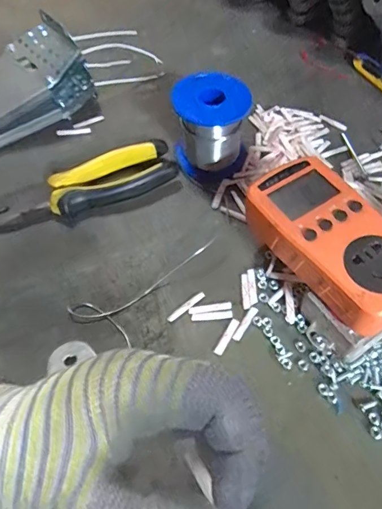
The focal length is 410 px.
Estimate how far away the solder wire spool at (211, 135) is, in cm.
34.6
